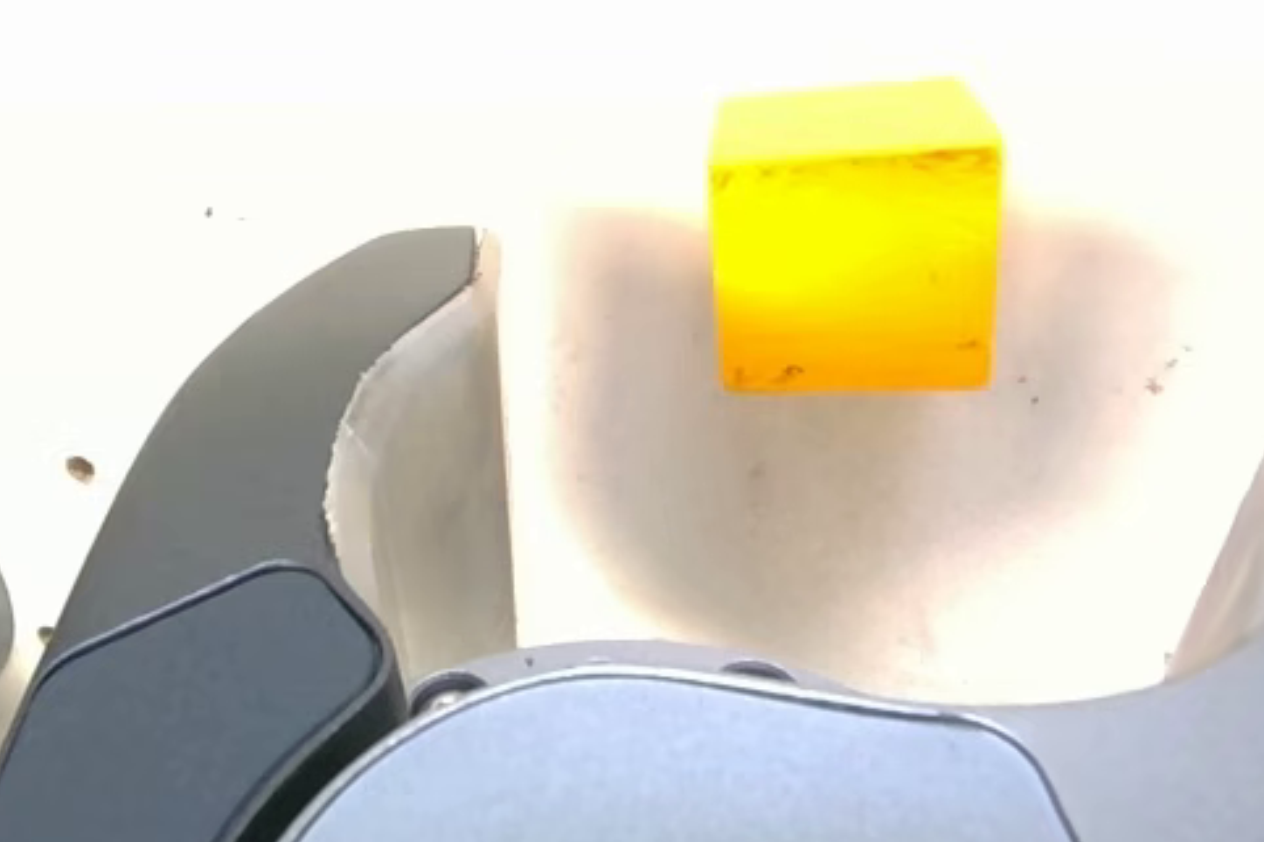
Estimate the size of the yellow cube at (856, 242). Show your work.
Physical size ≈ 5.2 cm
Edges: (856, 85), (856, 392)
Size in the image = 392 − 85 = 307 px
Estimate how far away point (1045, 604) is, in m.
0.214
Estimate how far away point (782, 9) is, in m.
0.175
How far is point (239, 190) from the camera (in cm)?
21.8
